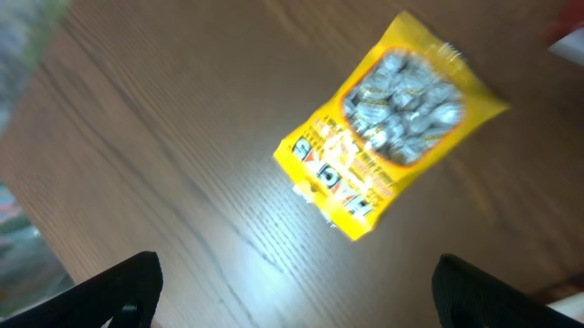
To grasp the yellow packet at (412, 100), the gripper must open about 0.09m.
